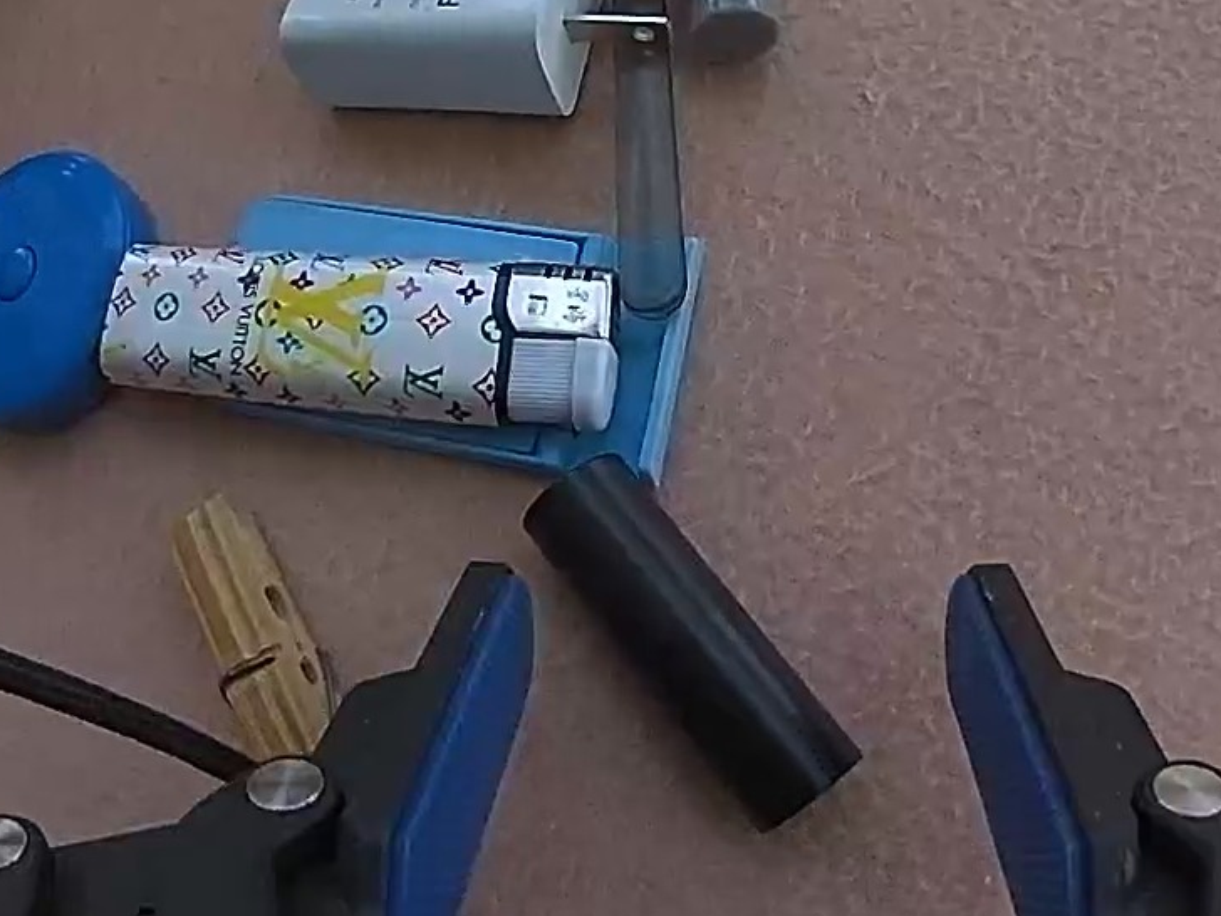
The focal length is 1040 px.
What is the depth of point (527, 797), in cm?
12.8
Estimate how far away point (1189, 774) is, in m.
0.073
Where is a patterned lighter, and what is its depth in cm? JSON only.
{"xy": [329, 339], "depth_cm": 13.7}
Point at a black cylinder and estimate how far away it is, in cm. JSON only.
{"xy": [690, 641], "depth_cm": 12.3}
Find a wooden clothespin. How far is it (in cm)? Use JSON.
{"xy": [254, 633], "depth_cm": 12.5}
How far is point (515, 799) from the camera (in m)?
0.128
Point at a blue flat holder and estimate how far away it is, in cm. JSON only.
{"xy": [639, 406], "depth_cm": 14.2}
